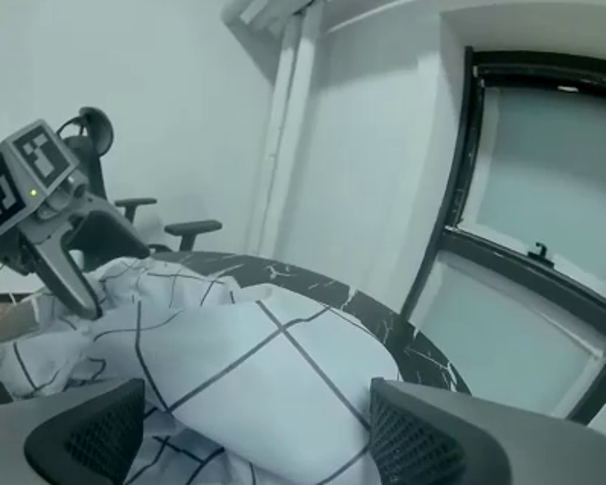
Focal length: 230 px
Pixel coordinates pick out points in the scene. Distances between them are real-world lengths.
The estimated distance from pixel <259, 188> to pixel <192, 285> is 116 cm.
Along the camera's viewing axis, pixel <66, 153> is 15 cm out.
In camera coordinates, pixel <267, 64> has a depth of 134 cm.
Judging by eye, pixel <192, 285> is 22 cm from the camera.
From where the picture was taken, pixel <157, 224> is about 121 cm away.
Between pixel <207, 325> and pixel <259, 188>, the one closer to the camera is pixel <207, 325>.
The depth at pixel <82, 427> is 3 cm.
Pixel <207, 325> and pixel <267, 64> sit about 175 cm from each other.
